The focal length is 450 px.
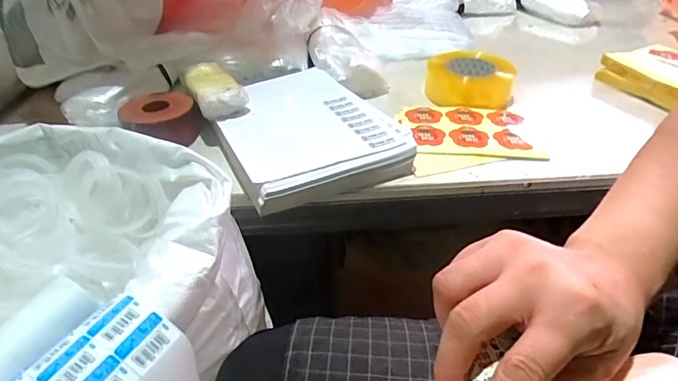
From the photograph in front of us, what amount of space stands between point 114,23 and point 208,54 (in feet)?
0.50

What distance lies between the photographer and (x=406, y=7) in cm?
100.4

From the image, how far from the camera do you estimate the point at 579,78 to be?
96.6cm

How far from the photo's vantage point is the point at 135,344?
298 mm

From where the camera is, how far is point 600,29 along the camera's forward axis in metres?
1.02

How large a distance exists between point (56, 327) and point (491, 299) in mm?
316

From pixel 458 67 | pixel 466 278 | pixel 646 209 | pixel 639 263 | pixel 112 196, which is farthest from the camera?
pixel 458 67

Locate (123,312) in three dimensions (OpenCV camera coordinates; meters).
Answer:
(-0.147, 0.083, 0.308)

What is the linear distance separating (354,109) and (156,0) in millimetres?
396

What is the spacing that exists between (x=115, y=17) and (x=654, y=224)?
0.77 m

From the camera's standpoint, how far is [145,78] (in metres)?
0.76

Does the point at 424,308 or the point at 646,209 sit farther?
the point at 424,308

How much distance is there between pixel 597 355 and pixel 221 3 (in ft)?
2.52

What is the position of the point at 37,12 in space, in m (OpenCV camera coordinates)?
(-0.418, -0.248, 0.626)

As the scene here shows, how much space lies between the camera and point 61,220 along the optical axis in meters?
0.43

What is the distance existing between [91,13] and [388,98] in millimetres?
469

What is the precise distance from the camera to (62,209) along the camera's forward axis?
0.44 meters

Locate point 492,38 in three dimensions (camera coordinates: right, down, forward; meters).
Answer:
(0.353, -0.352, 1.041)

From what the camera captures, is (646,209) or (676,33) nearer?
(646,209)

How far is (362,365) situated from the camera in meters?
0.33

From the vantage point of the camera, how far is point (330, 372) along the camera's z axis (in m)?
0.33

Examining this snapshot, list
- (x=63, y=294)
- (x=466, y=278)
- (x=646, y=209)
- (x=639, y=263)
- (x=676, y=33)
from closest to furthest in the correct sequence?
(x=466, y=278) < (x=639, y=263) < (x=646, y=209) < (x=63, y=294) < (x=676, y=33)

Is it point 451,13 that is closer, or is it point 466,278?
point 466,278
